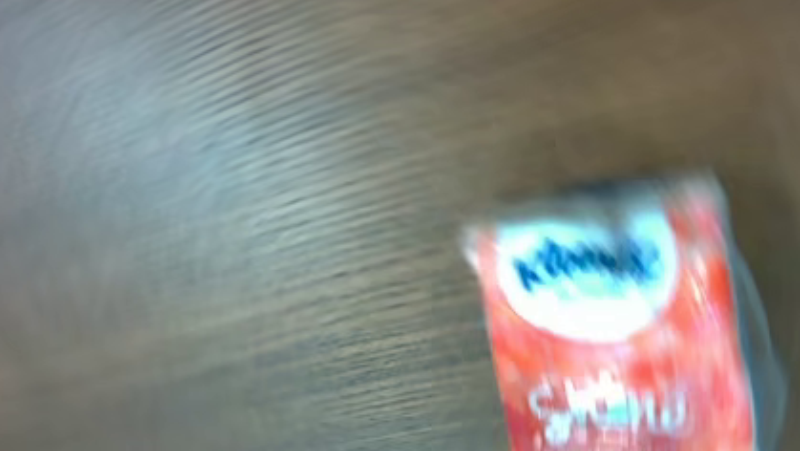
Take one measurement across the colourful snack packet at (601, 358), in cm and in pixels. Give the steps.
Physical span ≈ 4.9 cm
Endpoints: (498, 374), (739, 337)
Apparent span = √((739 − 498)² + (374 − 337)²) = 244 px
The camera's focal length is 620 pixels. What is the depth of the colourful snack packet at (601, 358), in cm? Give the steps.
Distance from the camera = focal length × physical span / apparent span = 620 × 4.9 / 244 = 12.5 cm
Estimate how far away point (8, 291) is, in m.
0.192
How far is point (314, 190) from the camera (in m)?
0.163
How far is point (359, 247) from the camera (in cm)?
16.4
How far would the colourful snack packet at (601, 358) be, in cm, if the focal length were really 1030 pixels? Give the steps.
Distance from the camera = focal length × physical span / apparent span = 1030 × 4.9 / 244 = 20.7 cm
